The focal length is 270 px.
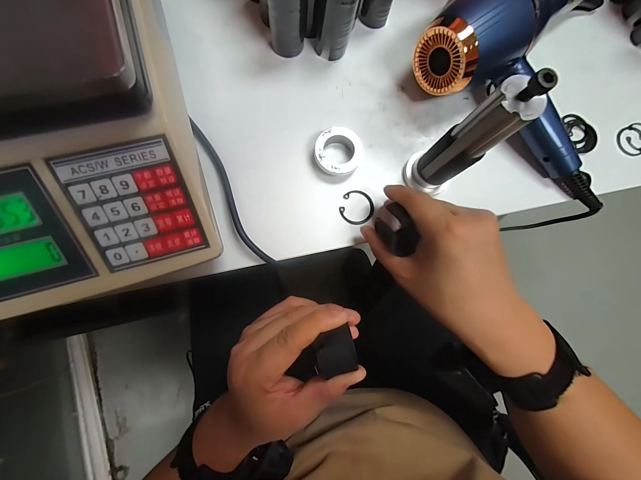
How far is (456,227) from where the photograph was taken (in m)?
0.189

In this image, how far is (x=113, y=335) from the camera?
928mm

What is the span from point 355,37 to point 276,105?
12.8cm

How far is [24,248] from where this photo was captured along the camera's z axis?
20.5 centimetres

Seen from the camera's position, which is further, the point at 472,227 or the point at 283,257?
the point at 283,257

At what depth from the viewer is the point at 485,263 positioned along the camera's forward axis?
0.196 meters

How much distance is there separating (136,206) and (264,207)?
11.1cm

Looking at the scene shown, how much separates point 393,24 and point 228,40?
189 millimetres

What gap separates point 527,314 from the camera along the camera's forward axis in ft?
0.692

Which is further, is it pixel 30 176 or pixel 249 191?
pixel 249 191

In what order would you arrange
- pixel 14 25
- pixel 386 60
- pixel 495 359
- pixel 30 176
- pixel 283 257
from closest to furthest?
1. pixel 30 176
2. pixel 495 359
3. pixel 283 257
4. pixel 386 60
5. pixel 14 25

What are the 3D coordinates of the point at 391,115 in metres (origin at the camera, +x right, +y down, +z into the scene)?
(0.080, -0.140, 0.306)

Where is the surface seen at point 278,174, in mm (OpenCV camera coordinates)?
(-44, -69, 287)

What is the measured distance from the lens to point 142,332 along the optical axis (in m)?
0.983

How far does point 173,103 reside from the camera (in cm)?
20.3

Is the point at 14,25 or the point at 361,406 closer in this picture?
the point at 361,406

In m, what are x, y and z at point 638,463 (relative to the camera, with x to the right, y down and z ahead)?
(0.242, 0.170, 0.209)

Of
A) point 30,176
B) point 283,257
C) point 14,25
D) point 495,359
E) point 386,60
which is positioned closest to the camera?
point 30,176

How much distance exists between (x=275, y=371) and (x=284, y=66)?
1.002 ft

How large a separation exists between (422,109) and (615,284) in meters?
1.445

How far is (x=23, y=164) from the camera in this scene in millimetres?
174

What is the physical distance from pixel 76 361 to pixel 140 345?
17.0 cm

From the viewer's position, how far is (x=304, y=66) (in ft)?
1.002
